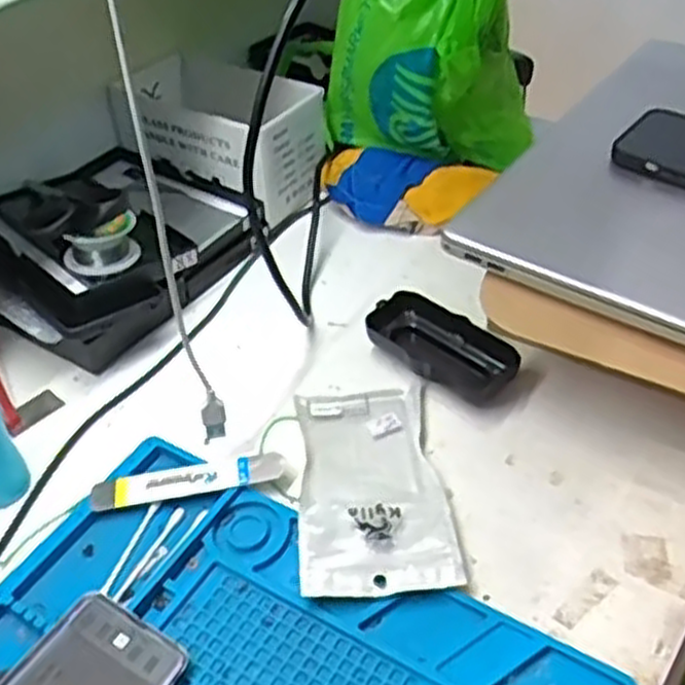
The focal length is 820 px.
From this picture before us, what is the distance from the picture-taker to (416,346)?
0.60 meters

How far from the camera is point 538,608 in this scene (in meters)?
0.44

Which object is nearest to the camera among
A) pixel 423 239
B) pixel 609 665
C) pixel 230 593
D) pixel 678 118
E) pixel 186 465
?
pixel 609 665

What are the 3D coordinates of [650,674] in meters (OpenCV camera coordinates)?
(0.153, 0.165, 0.412)

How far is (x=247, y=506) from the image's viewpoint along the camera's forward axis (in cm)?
49.8

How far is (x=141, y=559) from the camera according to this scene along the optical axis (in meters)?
0.48

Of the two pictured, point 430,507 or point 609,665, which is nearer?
point 609,665

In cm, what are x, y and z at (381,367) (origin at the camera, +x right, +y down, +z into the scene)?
(2.7, 1.8, 58.2)

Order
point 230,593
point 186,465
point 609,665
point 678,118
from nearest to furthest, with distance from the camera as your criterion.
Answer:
point 609,665 → point 230,593 → point 186,465 → point 678,118

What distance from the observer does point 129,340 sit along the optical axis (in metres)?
0.60

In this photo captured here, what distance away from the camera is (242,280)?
647 millimetres

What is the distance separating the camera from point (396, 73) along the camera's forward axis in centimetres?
66.0

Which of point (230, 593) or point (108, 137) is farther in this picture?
point (108, 137)

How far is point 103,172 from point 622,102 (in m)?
0.48

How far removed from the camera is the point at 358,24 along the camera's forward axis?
0.67 m

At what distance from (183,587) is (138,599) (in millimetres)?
25

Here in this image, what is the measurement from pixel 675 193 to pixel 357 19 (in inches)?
11.66

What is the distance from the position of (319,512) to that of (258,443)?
73 mm

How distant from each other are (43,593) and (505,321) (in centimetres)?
31.4

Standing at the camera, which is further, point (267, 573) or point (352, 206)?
point (352, 206)

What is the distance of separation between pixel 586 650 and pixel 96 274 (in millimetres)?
409

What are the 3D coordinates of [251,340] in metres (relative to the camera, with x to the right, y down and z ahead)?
(-0.067, -0.001, 0.607)

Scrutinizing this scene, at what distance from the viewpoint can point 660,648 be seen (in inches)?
16.58
